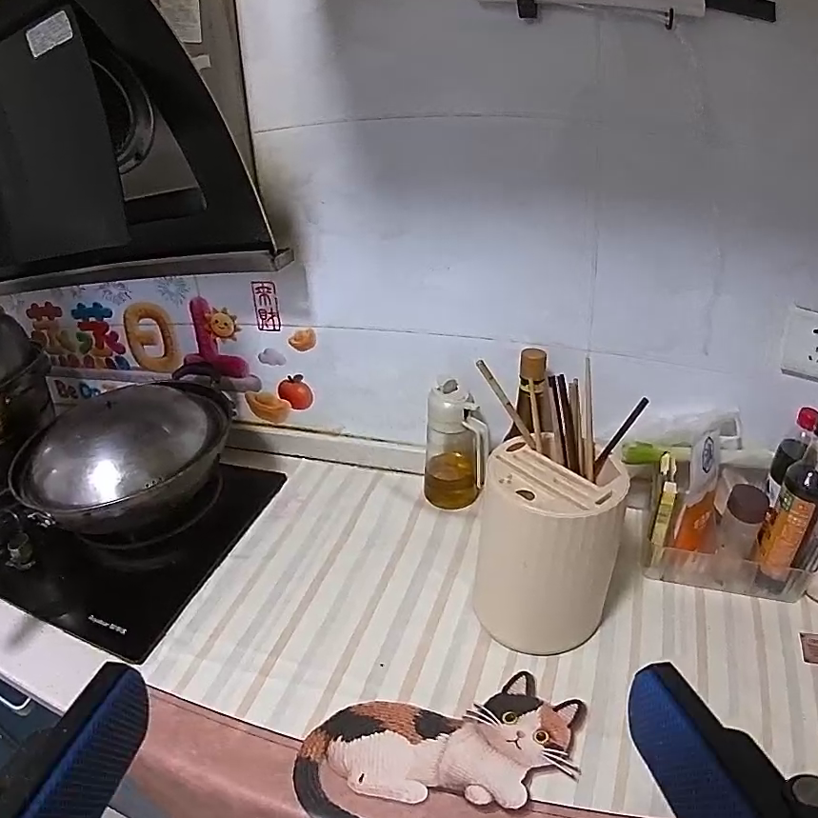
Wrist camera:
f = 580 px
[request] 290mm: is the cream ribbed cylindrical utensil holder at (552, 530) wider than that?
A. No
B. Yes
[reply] A. No
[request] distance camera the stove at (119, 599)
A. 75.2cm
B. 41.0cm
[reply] A. 75.2cm
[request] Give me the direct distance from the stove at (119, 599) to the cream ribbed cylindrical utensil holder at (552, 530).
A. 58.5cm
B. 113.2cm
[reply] A. 58.5cm
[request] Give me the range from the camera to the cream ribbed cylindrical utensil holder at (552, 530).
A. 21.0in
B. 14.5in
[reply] A. 21.0in
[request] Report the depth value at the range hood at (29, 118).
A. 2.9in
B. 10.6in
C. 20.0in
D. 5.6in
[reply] C. 20.0in
